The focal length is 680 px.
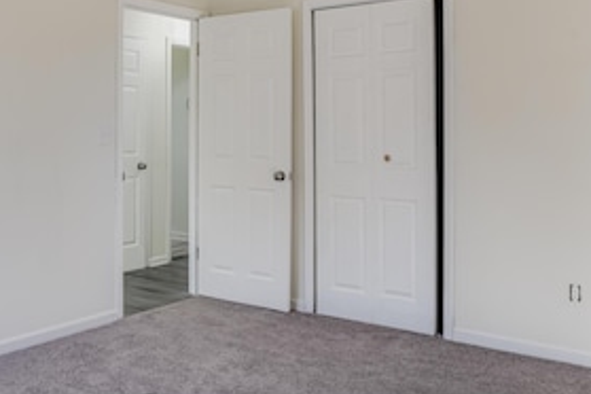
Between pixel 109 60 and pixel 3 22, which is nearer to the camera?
pixel 3 22

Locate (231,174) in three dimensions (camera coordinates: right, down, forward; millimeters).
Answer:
(-472, -170, 4910)

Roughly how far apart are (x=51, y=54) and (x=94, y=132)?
0.56 meters

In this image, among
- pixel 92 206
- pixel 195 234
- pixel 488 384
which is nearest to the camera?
pixel 488 384

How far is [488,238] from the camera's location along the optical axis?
4.07 metres

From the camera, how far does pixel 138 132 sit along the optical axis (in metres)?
5.67

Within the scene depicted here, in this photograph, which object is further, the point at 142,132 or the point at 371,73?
the point at 142,132

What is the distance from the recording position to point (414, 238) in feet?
14.1

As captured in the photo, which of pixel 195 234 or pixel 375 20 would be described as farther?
pixel 195 234

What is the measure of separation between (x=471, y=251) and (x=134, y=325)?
6.90 ft

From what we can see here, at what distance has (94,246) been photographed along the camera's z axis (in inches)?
167

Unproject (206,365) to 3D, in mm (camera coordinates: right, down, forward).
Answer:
(-481, 874, 3658)

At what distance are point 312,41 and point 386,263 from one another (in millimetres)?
1536

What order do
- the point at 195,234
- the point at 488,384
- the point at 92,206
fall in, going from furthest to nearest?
the point at 195,234 > the point at 92,206 > the point at 488,384

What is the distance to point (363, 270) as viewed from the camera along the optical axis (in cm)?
451

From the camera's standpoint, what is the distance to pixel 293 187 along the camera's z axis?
470 centimetres

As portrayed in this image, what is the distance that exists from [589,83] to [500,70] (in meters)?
0.47

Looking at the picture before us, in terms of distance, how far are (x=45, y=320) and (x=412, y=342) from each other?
2.15 m

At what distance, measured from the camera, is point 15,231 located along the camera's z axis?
3.76 metres

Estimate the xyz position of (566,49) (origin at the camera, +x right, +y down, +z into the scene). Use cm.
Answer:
(144, -80, 374)

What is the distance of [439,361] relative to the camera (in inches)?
151

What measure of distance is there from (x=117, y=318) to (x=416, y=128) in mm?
2243

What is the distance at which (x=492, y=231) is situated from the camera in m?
4.05
